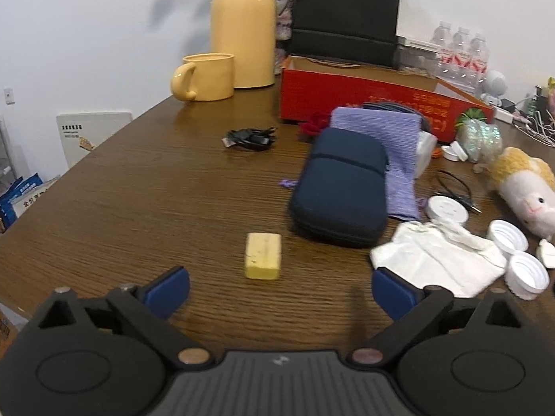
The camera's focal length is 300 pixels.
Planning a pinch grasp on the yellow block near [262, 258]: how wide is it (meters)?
0.022
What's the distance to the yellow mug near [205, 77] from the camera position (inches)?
18.3
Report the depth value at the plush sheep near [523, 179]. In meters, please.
0.232
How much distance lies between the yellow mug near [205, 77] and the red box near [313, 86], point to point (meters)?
0.204
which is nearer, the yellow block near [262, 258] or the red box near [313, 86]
yellow block
